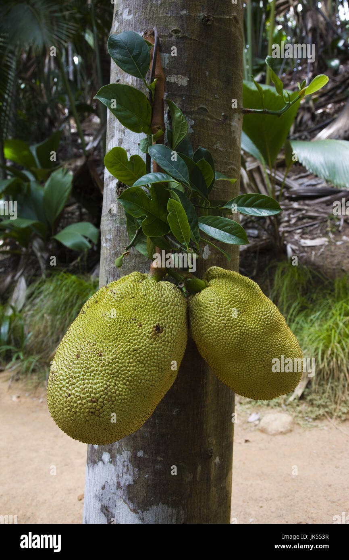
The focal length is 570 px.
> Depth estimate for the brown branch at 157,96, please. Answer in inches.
about 46.0 inches
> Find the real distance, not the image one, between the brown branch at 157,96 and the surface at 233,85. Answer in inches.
about 9.3 inches
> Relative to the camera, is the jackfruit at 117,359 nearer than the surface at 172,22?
yes
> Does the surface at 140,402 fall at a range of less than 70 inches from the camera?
yes
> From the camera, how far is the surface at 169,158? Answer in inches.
about 44.1 inches
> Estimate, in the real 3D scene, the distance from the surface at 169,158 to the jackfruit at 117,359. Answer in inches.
about 16.0 inches
